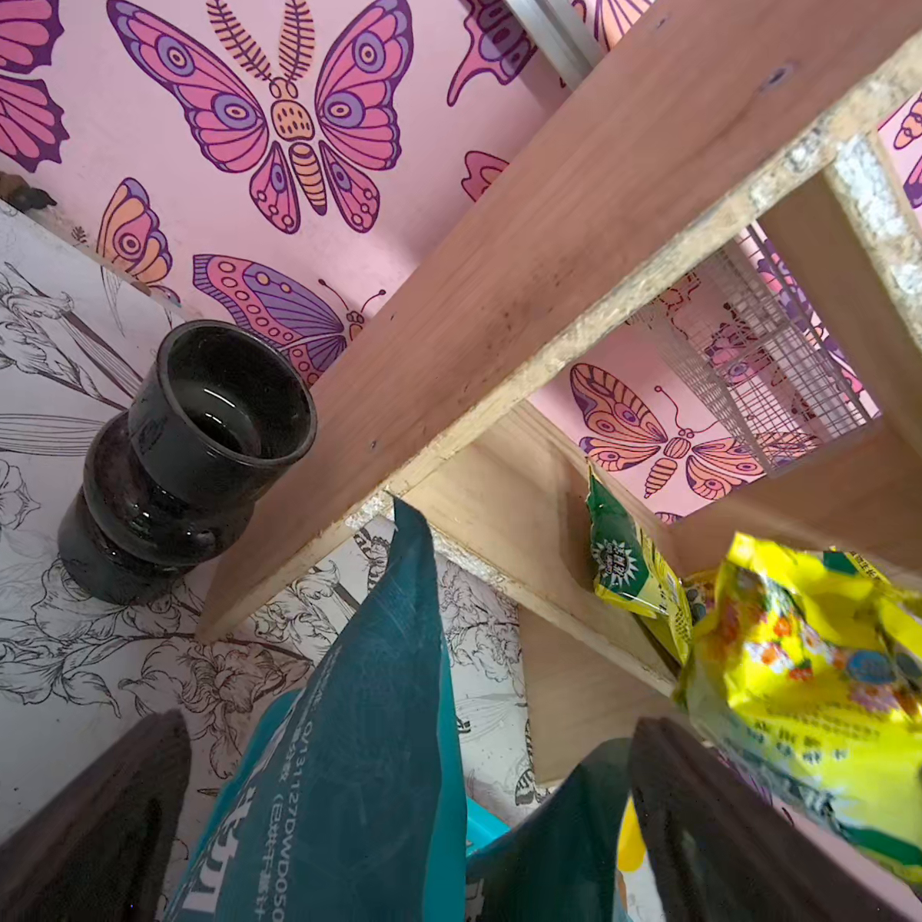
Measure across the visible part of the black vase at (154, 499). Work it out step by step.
True size ≈ 19.1 cm
Endpoints: (85, 590), (271, 348)
Apparent size = √((271 − 85)² + (590 − 348)²) = 305 px
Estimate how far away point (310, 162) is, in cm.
46.7
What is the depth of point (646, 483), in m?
0.75
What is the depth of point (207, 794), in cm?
33.1
